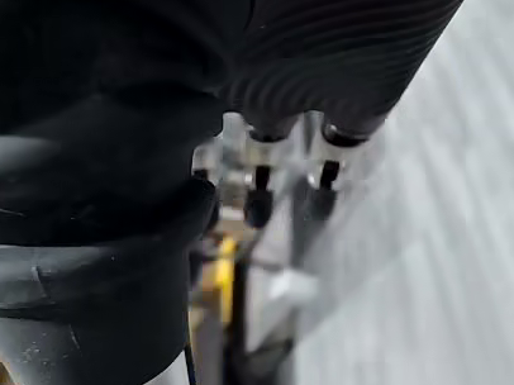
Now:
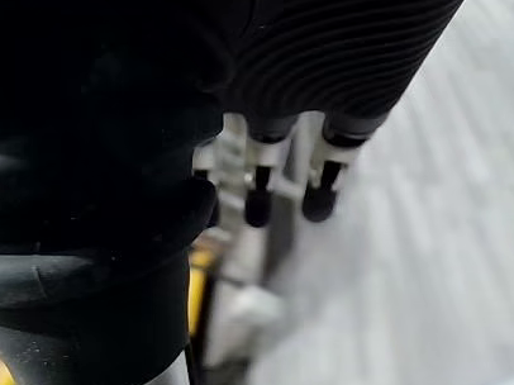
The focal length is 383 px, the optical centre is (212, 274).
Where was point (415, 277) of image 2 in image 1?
[461, 246]
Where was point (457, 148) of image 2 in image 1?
[490, 106]
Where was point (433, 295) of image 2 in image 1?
[483, 263]
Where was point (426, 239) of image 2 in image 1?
[467, 206]
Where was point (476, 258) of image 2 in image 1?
out of view
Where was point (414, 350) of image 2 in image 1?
[469, 320]
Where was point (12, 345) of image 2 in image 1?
on the gripper
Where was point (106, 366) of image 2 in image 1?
on the gripper
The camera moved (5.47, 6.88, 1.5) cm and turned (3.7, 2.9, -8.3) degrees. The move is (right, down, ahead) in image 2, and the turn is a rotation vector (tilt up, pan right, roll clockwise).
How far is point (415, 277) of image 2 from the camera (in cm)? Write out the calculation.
In image 1: (461, 246)
Lens distortion: small
With the camera's turn undone = (461, 246) rotated by (-3.7, -2.9, 8.3) degrees = (434, 305)
Disparity in y = 305 − 277 = 28 px
Pixels from centre = 305 − 274 = 31 px
Depth = (focal length × move down − pixels from centre × move ahead) / disparity = (383 × 6.88 − 31 × 1.5) / 28 = (2635.04 − 46.5) / 28 = 2588.54 / 28 = 92.4 cm
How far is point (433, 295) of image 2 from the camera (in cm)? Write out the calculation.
In image 1: (483, 263)
Lens distortion: small
With the camera's turn undone = (483, 263) rotated by (-3.7, -2.9, 8.3) degrees = (453, 324)
Disparity in y = 324 − 295 = 29 px
Pixels from centre = 324 − 274 = 50 px
Depth = (focal length × move down − pixels from centre × move ahead) / disparity = (383 × 6.88 − 50 × 1.5) / 29 = (2635.04 − 75) / 29 = 2560.04 / 29 = 88.3 cm
